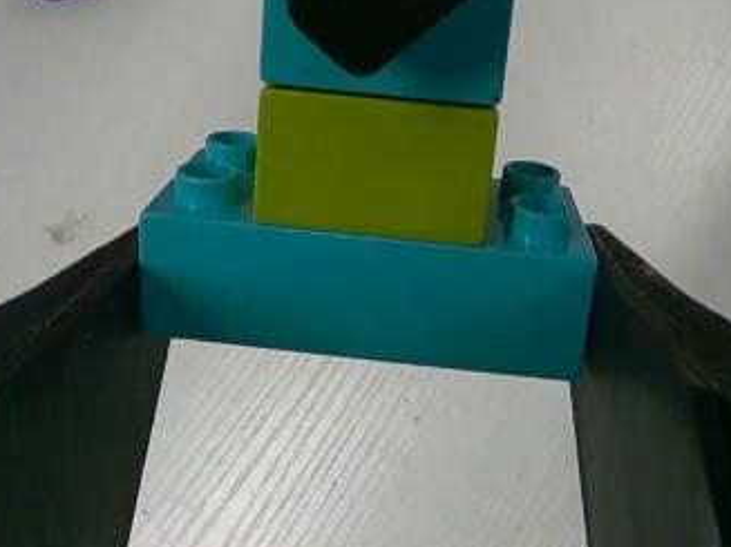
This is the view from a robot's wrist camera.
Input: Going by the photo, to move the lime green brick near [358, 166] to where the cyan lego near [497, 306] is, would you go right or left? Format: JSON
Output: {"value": "right"}
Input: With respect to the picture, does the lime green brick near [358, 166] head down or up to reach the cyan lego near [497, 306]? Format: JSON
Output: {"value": "down"}
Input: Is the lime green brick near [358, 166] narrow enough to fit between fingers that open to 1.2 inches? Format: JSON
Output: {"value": true}
